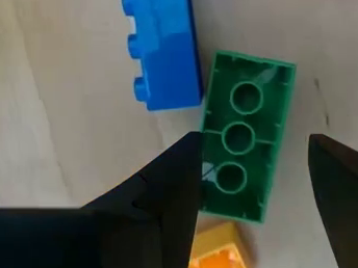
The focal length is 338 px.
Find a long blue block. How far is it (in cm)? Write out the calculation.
Location: (159, 16)
Opposite edges: (135, 20), (190, 13)
Size in the image = √((190 − 135)² + (20 − 13)²) = 55 px
True size ≈ 2.0 cm
Distance = focal length × true size ÷ size in the image = 338 × 2.0 ÷ 55 = 12.3 cm
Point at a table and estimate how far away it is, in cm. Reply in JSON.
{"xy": [36, 56], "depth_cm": 15.1}
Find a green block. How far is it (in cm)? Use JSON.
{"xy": [242, 136], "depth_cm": 13.2}
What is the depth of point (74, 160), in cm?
15.4
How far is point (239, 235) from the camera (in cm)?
15.5
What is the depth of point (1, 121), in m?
0.153
